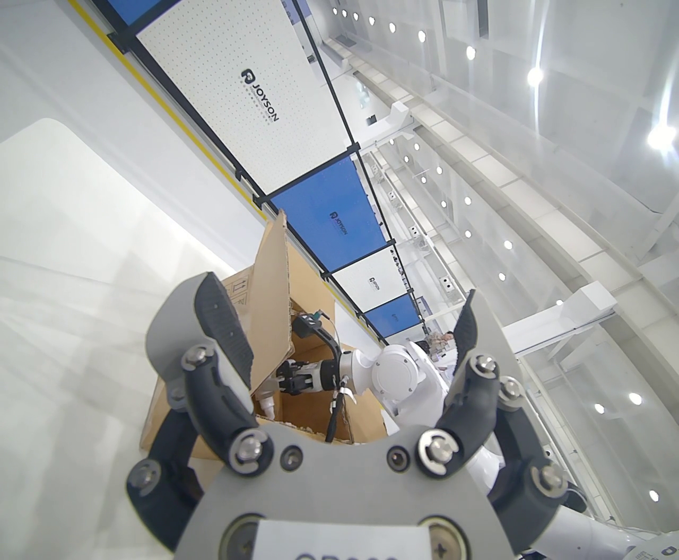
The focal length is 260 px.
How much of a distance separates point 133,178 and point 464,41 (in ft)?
20.356

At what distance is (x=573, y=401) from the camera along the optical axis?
217.45 inches

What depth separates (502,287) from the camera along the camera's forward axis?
643.4 centimetres

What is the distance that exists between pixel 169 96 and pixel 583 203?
5.877 metres

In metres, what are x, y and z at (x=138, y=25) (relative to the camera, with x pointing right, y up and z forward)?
(-1.317, 1.626, 1.425)

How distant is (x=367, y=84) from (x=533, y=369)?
8.919 metres

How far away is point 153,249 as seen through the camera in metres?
0.436

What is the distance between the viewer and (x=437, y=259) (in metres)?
7.137

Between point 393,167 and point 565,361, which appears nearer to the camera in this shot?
point 565,361

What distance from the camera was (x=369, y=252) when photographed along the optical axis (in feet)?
11.536

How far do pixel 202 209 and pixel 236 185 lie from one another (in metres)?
0.708

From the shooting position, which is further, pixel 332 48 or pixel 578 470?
pixel 332 48

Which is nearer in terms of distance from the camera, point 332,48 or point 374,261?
point 374,261

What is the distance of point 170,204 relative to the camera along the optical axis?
1.417m

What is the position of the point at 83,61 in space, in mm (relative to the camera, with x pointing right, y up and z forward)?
(-1387, 1158, 1165)

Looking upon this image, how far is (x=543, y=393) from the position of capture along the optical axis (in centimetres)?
578.9

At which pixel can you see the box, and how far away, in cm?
[270,297], 30.3 cm

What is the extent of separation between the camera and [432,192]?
24.680 ft
